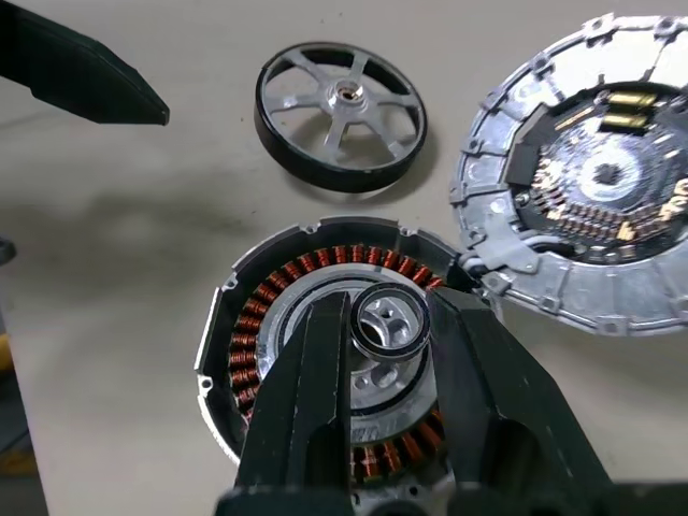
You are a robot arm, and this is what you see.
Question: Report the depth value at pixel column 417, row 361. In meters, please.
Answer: ~0.125 m

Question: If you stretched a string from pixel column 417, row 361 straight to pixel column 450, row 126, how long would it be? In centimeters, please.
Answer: ~13.6 cm

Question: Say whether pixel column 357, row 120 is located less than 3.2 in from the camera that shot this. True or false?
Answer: False

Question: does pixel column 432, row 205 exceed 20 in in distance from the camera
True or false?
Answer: False

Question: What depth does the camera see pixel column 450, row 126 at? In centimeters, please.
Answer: ~21.4 cm

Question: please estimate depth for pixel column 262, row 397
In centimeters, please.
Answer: ~6.5 cm

